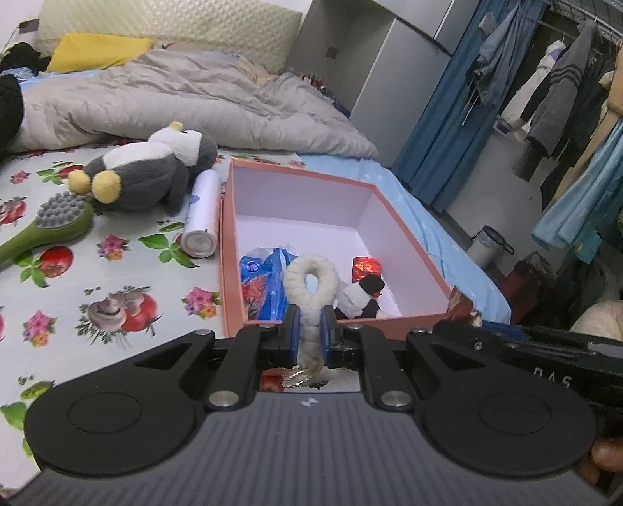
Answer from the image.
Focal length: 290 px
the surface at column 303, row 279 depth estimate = 0.170 m.
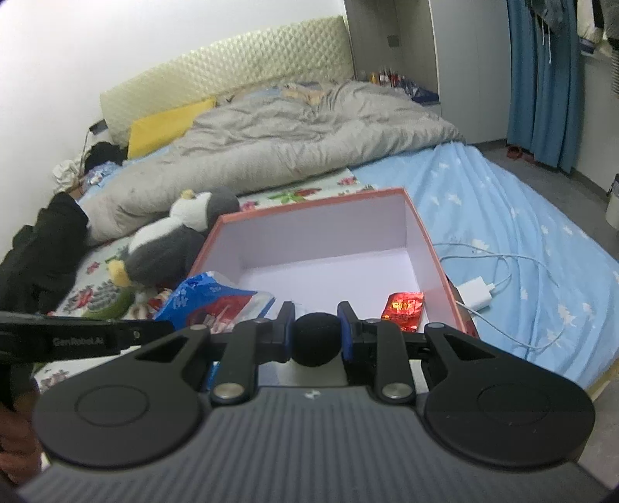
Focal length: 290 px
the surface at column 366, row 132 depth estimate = 0.758 m.
